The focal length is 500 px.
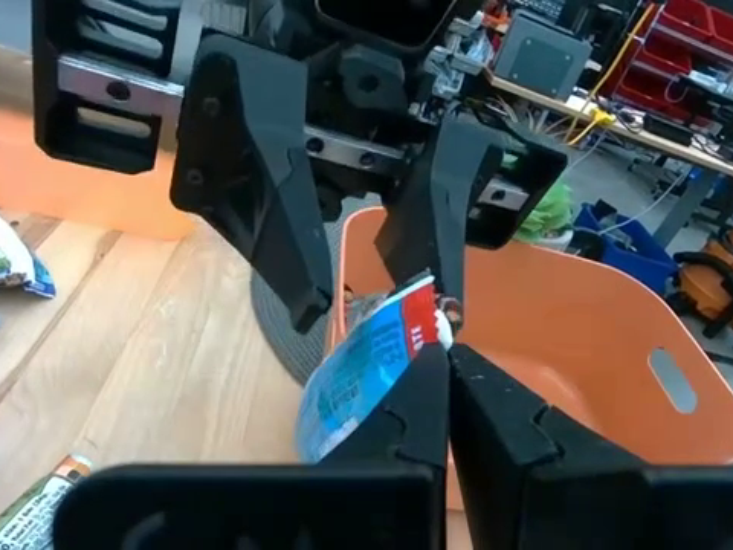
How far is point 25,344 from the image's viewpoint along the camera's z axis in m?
0.332

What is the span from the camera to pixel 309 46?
15.1 centimetres

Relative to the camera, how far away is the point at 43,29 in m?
0.128

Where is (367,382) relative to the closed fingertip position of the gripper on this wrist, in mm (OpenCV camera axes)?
(-17, 6, 8)

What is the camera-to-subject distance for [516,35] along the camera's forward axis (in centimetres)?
192.8

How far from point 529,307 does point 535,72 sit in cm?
188.1

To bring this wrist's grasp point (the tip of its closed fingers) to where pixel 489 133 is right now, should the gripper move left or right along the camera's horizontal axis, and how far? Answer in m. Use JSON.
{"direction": "right", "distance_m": 0.022}

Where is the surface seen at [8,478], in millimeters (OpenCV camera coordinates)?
(-186, 107, 267)

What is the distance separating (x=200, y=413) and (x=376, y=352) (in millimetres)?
249

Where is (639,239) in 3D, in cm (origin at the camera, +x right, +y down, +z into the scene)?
(151.6, -19.9, 263.9)

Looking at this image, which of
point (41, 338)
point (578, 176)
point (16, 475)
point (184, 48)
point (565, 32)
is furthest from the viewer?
point (578, 176)

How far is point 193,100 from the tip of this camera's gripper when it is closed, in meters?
0.091

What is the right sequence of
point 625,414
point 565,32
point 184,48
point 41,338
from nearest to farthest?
point 184,48, point 41,338, point 625,414, point 565,32

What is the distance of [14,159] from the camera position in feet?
1.333

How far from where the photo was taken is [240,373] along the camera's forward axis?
0.363 metres

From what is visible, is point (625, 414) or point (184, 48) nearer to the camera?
point (184, 48)

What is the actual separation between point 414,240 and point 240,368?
254 millimetres

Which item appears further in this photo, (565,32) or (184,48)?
(565,32)

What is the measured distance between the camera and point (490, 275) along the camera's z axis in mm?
401

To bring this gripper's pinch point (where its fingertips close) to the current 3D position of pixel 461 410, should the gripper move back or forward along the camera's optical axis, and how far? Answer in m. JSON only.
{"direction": "back", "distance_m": 0.023}

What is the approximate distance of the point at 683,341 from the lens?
35.4cm

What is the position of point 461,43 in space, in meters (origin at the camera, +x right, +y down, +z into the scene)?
(0.389, -0.938, 1.981)

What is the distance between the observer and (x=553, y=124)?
2081mm

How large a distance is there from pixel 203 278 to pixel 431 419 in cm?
39.1

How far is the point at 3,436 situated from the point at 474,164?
29.4 centimetres

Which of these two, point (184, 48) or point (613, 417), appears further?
point (613, 417)

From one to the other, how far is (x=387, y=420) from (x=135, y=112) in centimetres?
12.3
